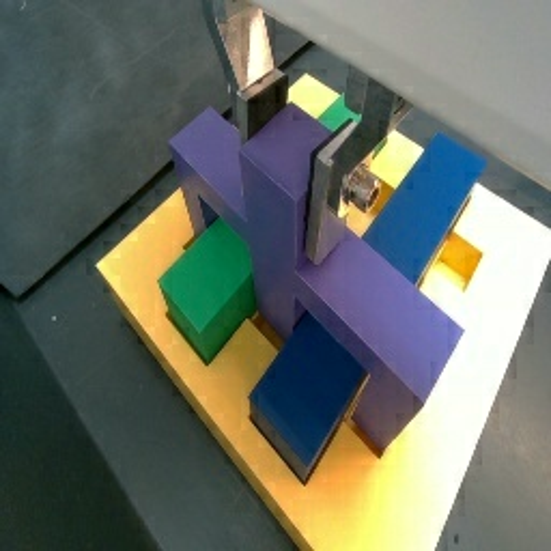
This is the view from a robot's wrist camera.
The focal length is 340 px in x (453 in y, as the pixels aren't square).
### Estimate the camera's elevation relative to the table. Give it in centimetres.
About 23.7 cm

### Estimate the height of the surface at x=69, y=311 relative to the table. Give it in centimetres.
About 0.0 cm

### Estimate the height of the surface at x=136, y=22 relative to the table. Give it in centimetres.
About 8.1 cm

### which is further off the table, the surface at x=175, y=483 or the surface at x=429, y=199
The surface at x=429, y=199

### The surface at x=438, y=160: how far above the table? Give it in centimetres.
About 8.1 cm

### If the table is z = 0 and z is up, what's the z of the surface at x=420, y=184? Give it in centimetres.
About 8.1 cm

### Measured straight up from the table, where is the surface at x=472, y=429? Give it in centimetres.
About 5.3 cm

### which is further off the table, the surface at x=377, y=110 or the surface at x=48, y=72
The surface at x=377, y=110

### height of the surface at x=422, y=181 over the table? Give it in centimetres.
About 8.1 cm

